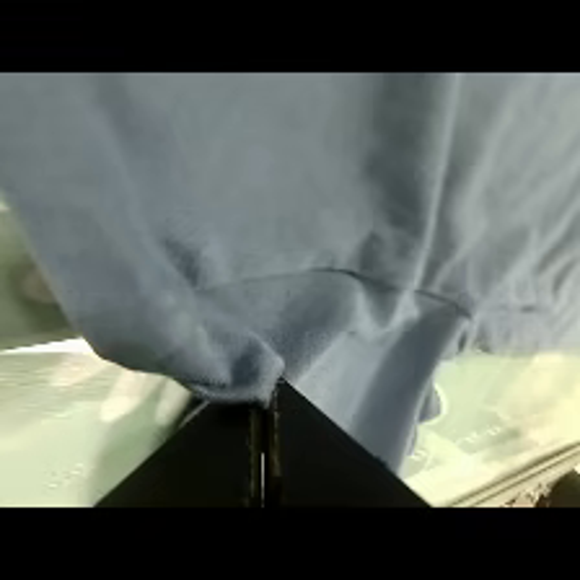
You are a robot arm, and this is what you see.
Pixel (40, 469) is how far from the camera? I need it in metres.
0.170 m
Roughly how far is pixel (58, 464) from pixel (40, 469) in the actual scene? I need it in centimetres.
0.5 cm
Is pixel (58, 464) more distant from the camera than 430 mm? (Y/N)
N
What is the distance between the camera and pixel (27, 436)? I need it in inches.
6.4 in
